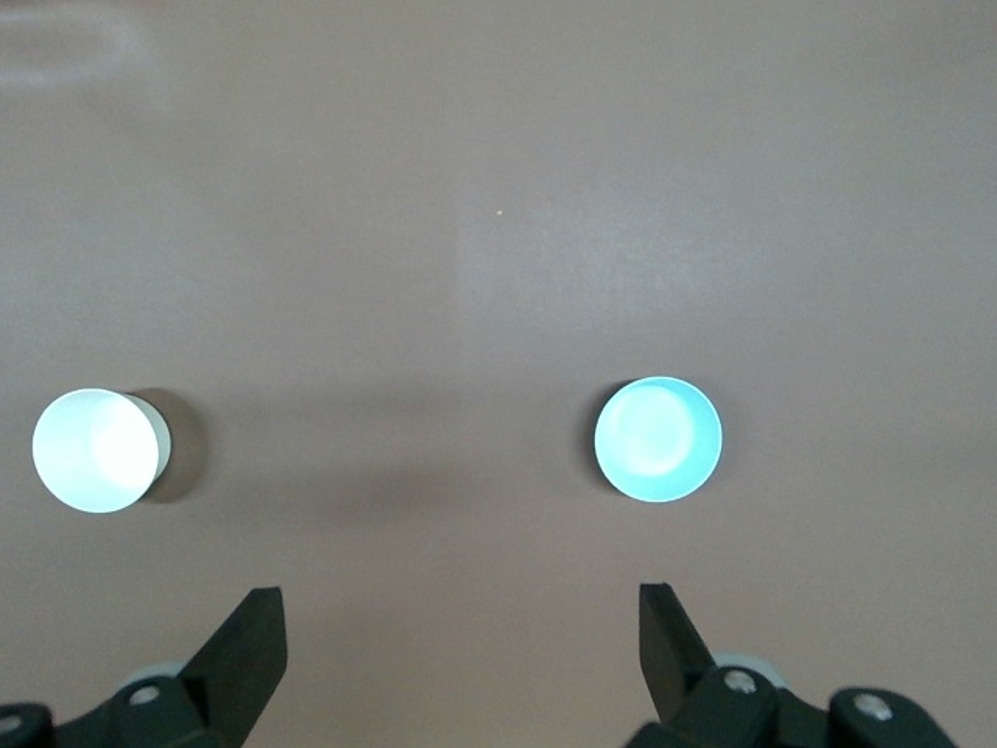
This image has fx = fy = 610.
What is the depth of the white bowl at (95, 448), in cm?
57.5
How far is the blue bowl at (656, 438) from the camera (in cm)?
57.7
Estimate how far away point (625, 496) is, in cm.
61.0
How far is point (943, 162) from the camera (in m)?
0.578
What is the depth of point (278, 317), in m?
0.599
